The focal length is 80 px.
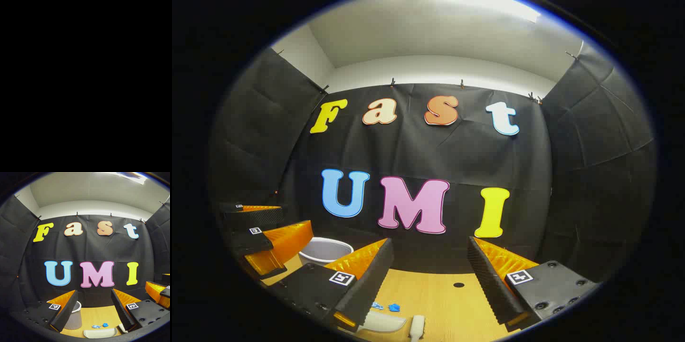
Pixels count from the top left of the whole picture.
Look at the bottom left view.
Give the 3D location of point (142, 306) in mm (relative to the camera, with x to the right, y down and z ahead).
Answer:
(58, 59, 44)

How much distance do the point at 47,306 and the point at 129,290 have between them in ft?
2.487

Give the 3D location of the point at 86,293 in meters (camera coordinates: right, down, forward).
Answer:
(0.004, 0.361, 0.599)

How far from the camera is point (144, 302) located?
0.162 feet

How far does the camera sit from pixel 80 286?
24.08 inches

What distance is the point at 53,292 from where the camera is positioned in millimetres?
616

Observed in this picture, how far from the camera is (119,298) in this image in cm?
8.7

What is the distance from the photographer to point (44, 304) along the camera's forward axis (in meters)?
0.065

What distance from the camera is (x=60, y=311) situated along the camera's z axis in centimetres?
5.9

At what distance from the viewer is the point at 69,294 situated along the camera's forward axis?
117 millimetres

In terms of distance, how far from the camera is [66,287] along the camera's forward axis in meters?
0.619
